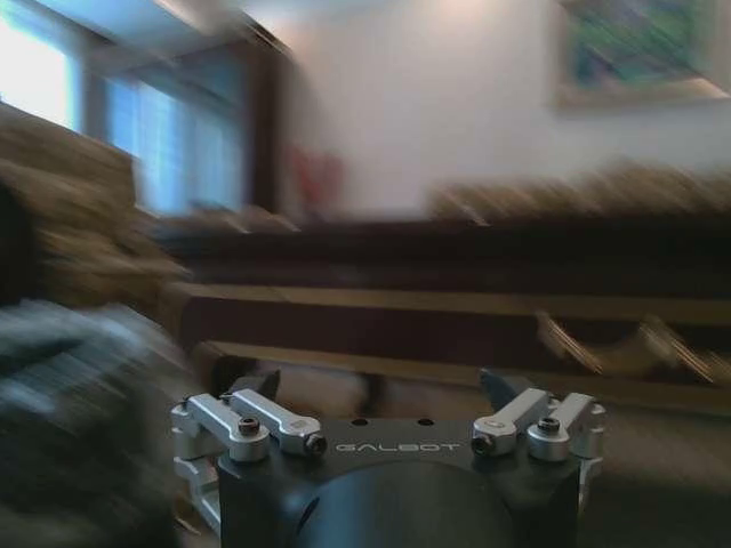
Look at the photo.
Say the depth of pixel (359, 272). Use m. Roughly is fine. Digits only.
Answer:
0.57
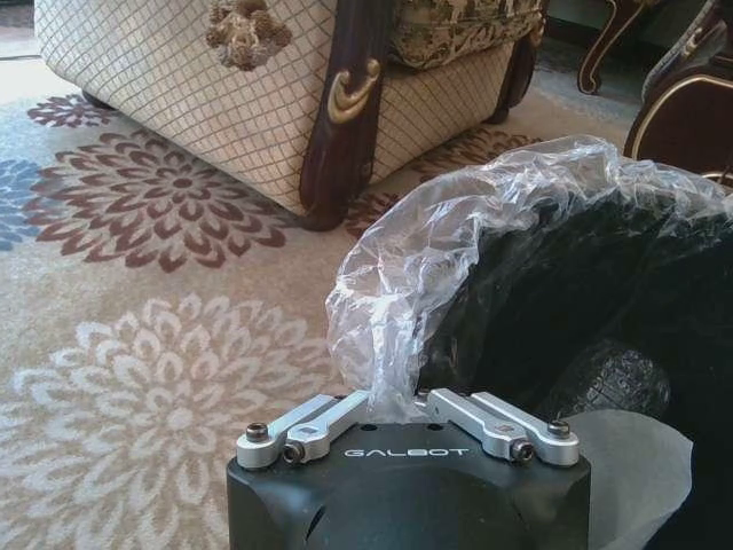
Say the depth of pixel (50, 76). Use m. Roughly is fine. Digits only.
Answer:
1.29
